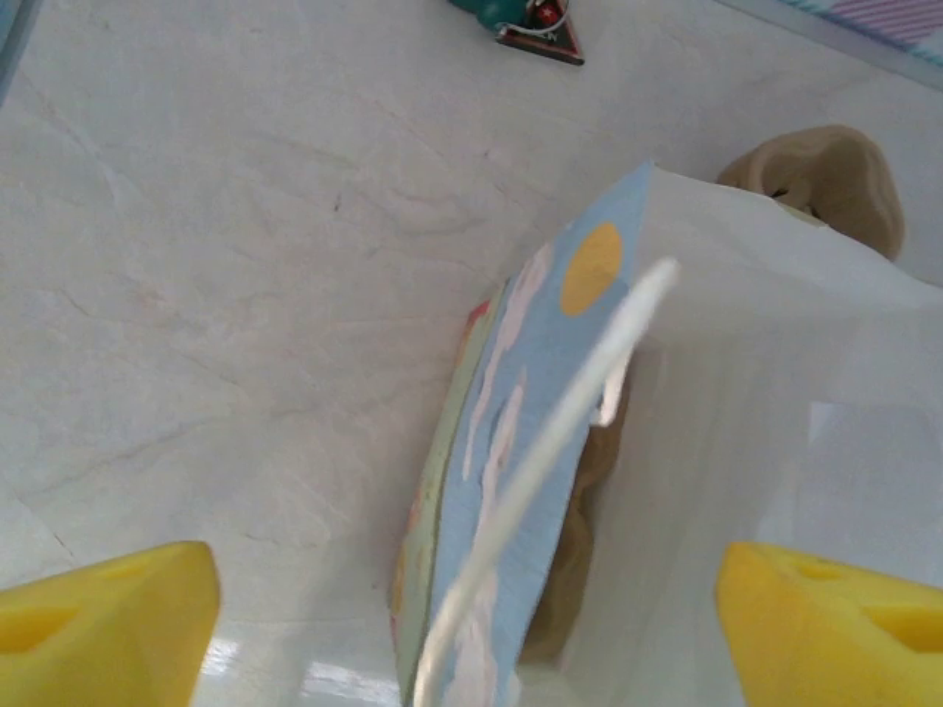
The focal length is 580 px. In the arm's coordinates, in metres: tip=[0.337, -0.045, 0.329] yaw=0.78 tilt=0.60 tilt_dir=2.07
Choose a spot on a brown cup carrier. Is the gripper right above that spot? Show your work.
Brown cup carrier: pixel (827, 173)
Where the gripper would land: (379, 462)
Error right in the picture ≈ 0.301 m
Error up in the picture ≈ 0.195 m
Picture right, in the arm's axes = (cos(yaw), sin(yaw)) = (cos(0.78), sin(0.78)) = (0.711, 0.703)
Picture up, in the arm's axes = (-sin(yaw), cos(yaw)) = (-0.703, 0.711)
Move = error right × picture right + error up × picture up = 0.301 × (0.711, 0.703) + 0.195 × (-0.703, 0.711) = (0.077, 0.350) m
Target = tip + move = (0.337, -0.045) + (0.077, 0.350) = (0.414, 0.305) m
Length of the move = √(0.077² + 0.350²) = 0.358 m
Lined up (within 0.02 m)? 0.358 ≥ 0.02, so no
